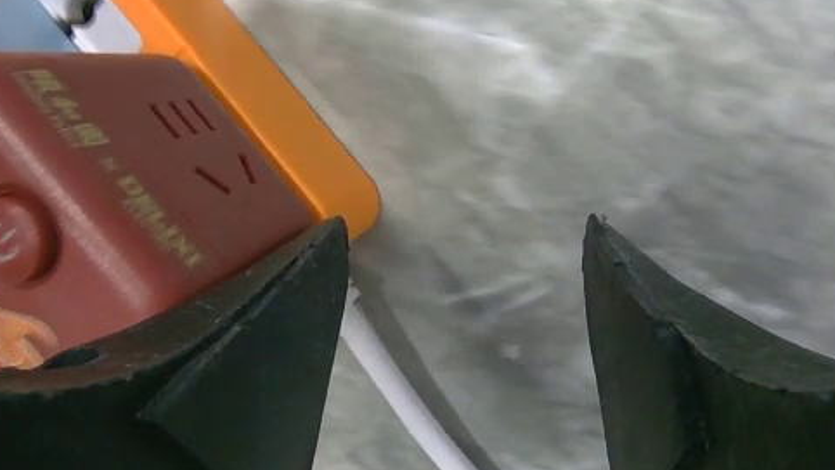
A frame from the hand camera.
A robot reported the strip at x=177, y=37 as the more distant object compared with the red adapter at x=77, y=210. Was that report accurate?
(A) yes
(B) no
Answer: (A) yes
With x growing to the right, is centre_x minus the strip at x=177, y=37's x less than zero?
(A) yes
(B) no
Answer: (B) no
